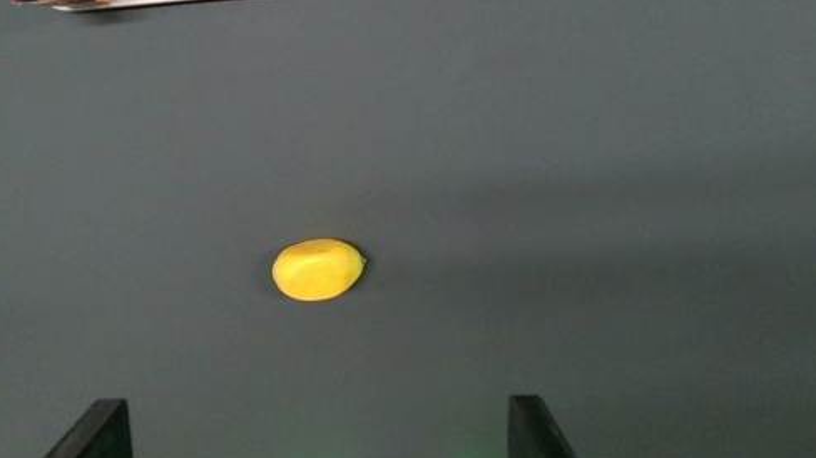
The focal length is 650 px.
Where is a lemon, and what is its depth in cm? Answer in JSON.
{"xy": [318, 269], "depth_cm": 58.7}
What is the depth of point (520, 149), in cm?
58.3
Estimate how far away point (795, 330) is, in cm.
62.4
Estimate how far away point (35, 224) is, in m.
0.628
